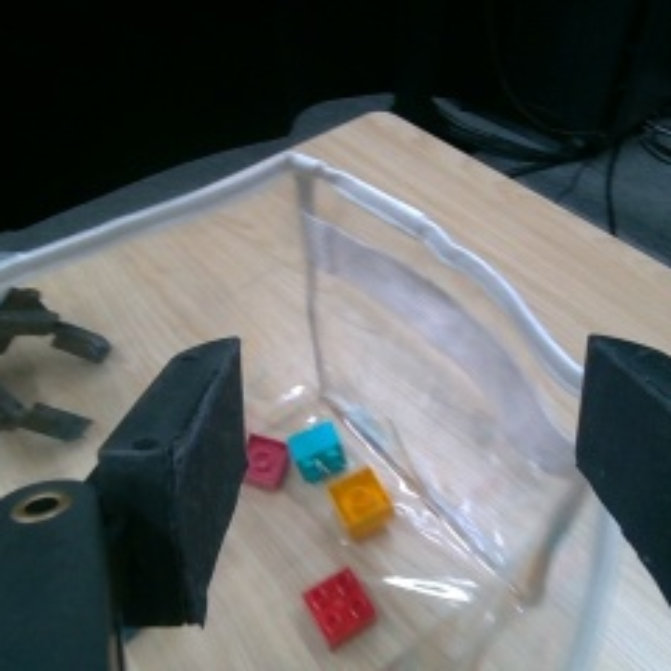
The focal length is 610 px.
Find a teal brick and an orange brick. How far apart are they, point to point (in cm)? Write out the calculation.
Teal brick: pixel (320, 451), depth ≈ 38.2 cm
Orange brick: pixel (362, 501), depth ≈ 37.0 cm
Gap across the image ≈ 3.9 cm
Depth gap = 38.2 − 37.0 = 1.2 cm
Total distance = √(gap across the image² + depth gap²) = √(3.9² + 1.2²) = 4.1 cm
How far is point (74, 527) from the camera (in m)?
0.06
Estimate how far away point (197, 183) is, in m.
1.54
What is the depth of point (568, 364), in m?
0.21
